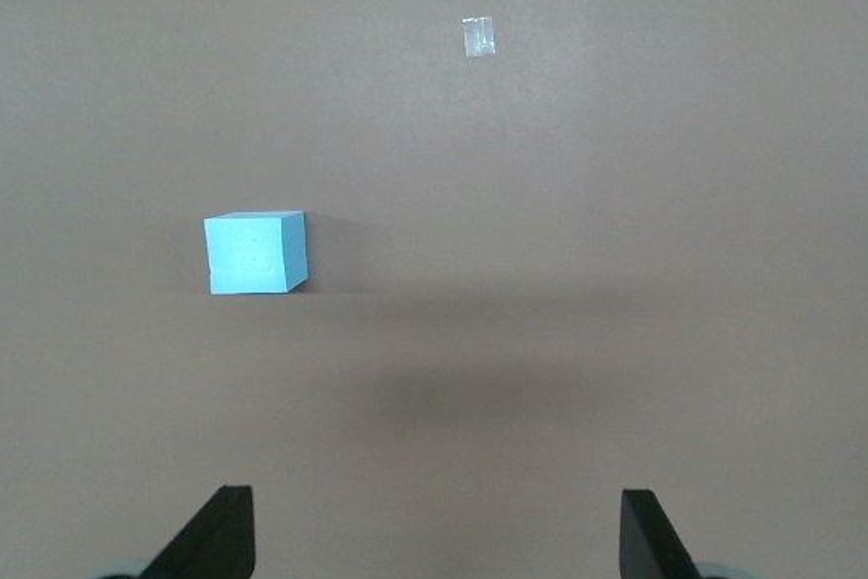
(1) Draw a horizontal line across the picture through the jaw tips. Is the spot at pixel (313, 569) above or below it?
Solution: The spot at pixel (313, 569) appears below the jaw tips in the picture.
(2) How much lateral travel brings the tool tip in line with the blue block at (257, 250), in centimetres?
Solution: Around 16.4 cm left.
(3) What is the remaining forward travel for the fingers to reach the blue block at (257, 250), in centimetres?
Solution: About 32.8 cm, forward only.
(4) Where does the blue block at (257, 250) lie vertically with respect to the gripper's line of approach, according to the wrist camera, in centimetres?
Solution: Estimate: 4.6 cm up.
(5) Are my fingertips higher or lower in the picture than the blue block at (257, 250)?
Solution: The fingertips are lower in the picture.
